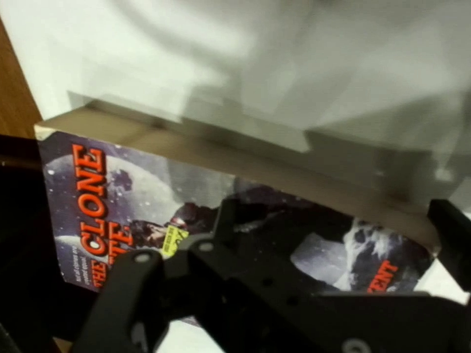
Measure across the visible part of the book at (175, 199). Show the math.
Actual span: about 15.7 cm
Edges: (48, 199), (380, 200)
Span in pixels = sqrt((380 - 48)^2 + (200 - 199)^2) = 332 px
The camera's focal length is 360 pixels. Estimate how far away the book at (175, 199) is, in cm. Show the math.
Depth = focal length * actual span / span in pixels = 360 * 15.7 / 332 = 17.0 cm
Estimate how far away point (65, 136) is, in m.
0.153
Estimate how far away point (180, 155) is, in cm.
15.5
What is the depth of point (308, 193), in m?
0.156
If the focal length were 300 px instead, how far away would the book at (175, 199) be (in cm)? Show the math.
Depth = focal length * actual span / span in pixels = 300 * 15.7 / 332 = 14.2 cm
